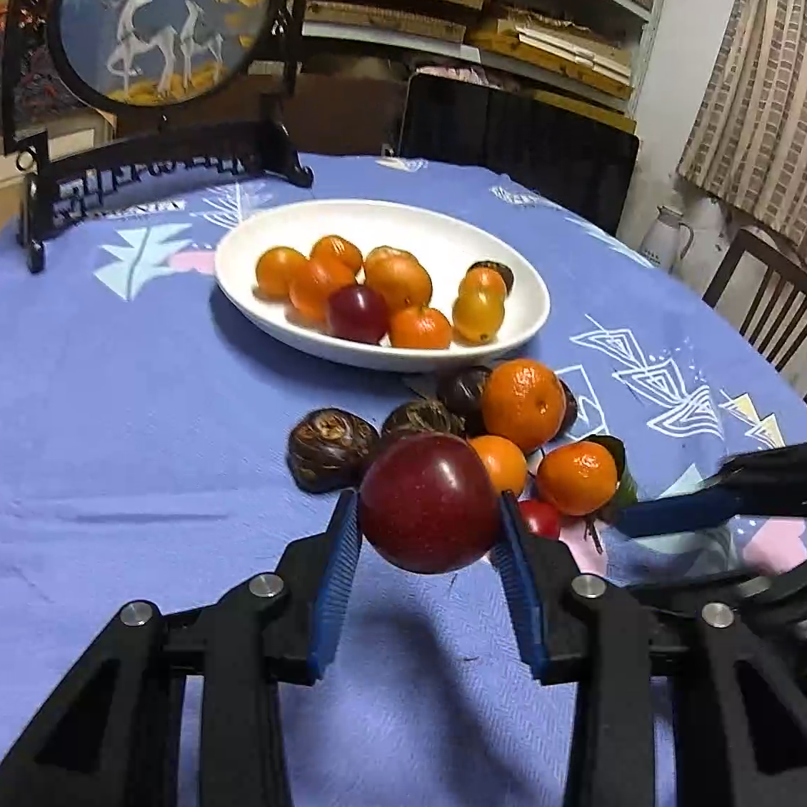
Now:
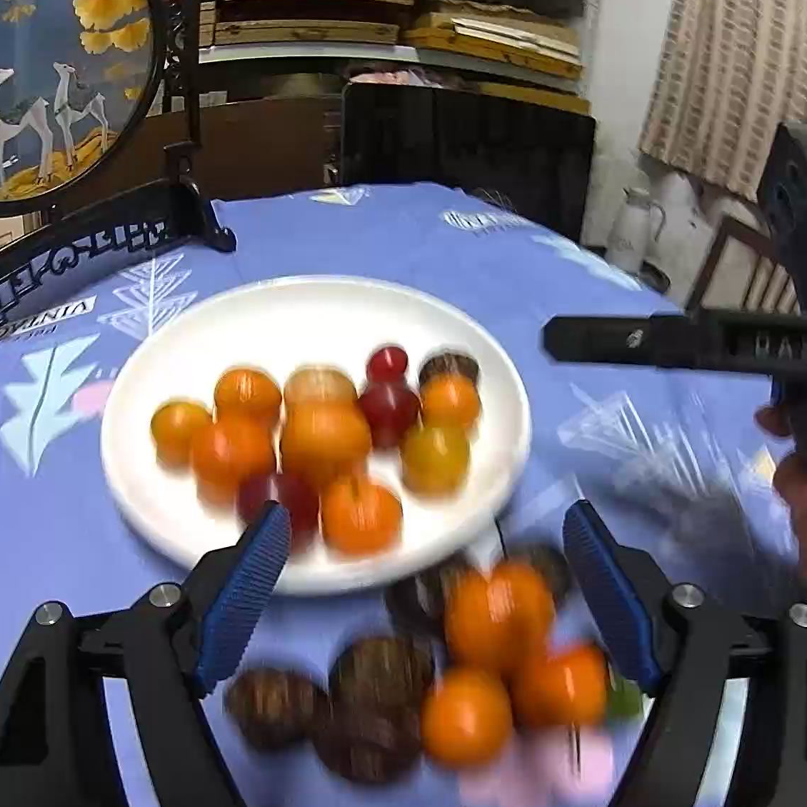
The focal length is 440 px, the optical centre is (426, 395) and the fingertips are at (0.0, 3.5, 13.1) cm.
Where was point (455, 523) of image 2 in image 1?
[489, 349]
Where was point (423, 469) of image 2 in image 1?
[466, 322]
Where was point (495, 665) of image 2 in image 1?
[517, 438]
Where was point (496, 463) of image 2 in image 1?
[521, 326]
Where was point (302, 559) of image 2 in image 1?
[375, 346]
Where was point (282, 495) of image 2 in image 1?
[366, 302]
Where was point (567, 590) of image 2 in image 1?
[573, 418]
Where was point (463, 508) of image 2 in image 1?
[494, 346]
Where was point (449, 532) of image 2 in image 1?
[485, 351]
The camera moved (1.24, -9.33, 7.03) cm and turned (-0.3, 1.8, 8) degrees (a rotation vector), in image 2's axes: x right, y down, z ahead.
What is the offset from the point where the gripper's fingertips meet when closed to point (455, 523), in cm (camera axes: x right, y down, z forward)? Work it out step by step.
Match in image 1: (489, 349)
Lens distortion: small
With the camera's turn undone = (489, 349) rotated by (0.3, -1.8, -8) degrees = (468, 340)
Disparity in y = 340 - 523 = -183 px
Pixels from centre = 340 - 395 = -55 px
Depth = (focal length × move down - pixels from centre × move ahead) / disparity = (440 × (-9.33) - (-55) × 7.03) / (-183) = (-4105.2 - (-386.65)) / (-183) = -3718.55 / (-183) = 20.3 cm
Right of the camera ≈ 1.4 cm
Down from the camera ≈ 6.1 cm
Offset = (right, down, depth) - fingertips = (1.4, 6.1, 20.3) - (0.0, 3.5, 13.1) = (1.4, 2.6, 7.2) cm
Would closing now pinch that exact spot? no
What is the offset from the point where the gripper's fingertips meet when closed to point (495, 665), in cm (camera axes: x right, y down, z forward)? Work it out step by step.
Match in image 1: (517, 438)
Lens distortion: too large to triangulate
Depth ≈ 14.0 cm
Right of the camera ≈ 2.6 cm
Down from the camera ≈ 10.0 cm
Offset = (right, down, depth) - fingertips = (2.6, 10.0, 14.0) - (0.0, 3.5, 13.1) = (2.6, 6.5, 0.9) cm
Would closing now pinch that exact spot? no
